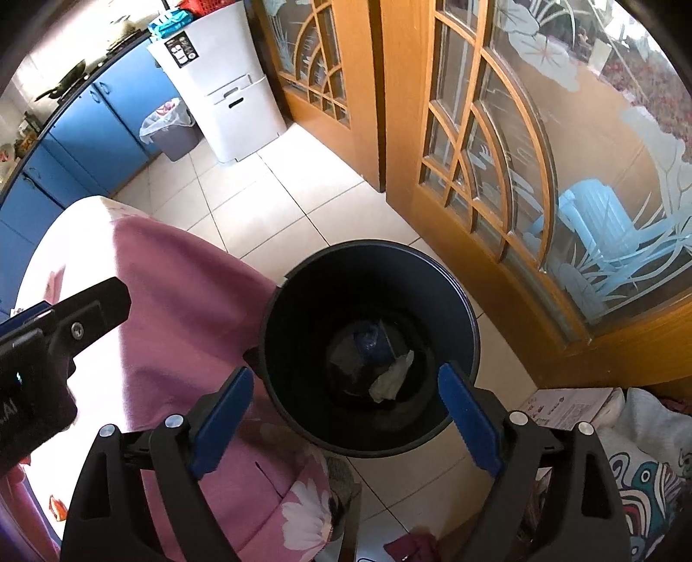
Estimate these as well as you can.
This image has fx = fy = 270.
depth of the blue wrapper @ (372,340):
0.43 m
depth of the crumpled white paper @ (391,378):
0.43 m
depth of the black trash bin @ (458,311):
0.26 m
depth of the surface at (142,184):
1.10 m
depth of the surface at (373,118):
0.56 m
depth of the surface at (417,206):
0.67 m
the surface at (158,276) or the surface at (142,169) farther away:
The surface at (142,169)
